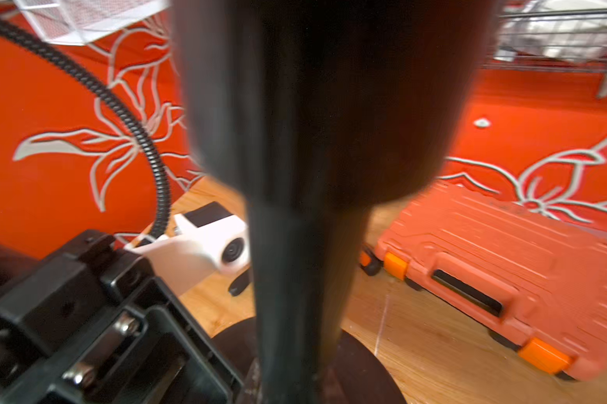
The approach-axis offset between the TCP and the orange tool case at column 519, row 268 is 22.7 cm.
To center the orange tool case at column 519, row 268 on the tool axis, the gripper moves 30.1 cm right and 11.9 cm down.
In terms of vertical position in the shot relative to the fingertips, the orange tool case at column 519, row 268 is further up.
